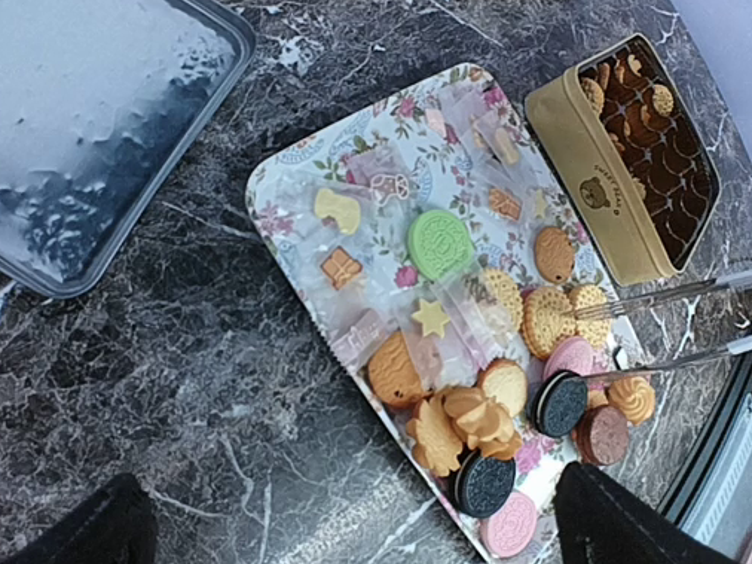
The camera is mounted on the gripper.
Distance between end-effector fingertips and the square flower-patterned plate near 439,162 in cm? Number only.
25.4
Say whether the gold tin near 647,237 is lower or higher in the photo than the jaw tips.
Higher.
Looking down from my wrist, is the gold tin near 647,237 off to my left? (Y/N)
N.
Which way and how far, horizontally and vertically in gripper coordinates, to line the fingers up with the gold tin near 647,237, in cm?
right: 22.2 / down: 5.3
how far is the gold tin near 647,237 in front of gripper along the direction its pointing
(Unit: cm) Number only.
24.6
